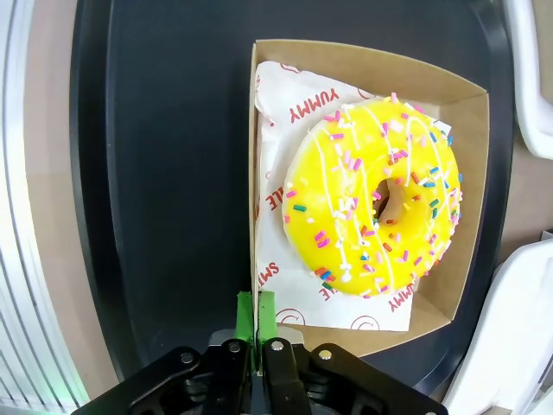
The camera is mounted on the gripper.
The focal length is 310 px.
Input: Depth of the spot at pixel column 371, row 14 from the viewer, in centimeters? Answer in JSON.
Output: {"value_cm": 12.8}
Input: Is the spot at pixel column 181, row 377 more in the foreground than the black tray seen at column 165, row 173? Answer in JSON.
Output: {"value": true}
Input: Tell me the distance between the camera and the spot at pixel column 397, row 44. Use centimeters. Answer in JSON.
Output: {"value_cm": 13.3}
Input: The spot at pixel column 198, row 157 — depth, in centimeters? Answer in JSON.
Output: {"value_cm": 14.2}
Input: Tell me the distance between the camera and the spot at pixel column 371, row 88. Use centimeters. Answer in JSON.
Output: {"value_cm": 13.3}
